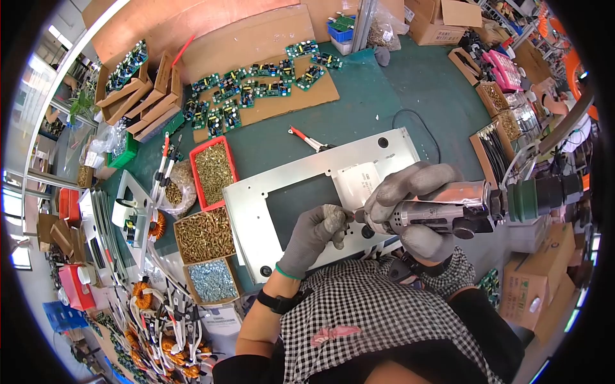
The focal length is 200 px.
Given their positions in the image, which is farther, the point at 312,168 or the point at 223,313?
the point at 223,313

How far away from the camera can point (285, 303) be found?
293 mm

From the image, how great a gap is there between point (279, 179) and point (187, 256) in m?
0.399

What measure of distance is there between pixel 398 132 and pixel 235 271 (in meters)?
0.572

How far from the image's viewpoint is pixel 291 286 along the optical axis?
30.2cm

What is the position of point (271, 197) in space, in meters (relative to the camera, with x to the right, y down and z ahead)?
(-0.095, 0.040, 0.571)

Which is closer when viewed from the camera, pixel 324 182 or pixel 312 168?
pixel 312 168

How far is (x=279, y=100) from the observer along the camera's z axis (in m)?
0.610

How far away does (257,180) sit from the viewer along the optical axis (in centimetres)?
42.5

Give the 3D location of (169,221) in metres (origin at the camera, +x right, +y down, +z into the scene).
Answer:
(-0.469, 0.131, 0.560)

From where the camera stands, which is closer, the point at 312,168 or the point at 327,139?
the point at 312,168

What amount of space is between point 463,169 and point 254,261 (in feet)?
2.393

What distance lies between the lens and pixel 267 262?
39.2 cm

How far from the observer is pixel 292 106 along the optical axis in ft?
1.984

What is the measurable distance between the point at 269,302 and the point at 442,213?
29.7 centimetres

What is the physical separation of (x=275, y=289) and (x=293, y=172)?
0.241 metres

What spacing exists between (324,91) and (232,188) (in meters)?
0.432

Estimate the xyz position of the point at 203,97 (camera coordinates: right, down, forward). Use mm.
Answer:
(-385, -333, 632)

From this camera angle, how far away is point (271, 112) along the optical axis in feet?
1.999

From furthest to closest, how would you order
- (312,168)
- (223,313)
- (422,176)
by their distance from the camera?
(223,313)
(312,168)
(422,176)

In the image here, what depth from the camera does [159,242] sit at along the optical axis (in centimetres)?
55.0

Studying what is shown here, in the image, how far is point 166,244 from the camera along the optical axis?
56.0 cm

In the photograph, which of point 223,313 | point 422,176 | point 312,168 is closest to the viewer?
point 422,176
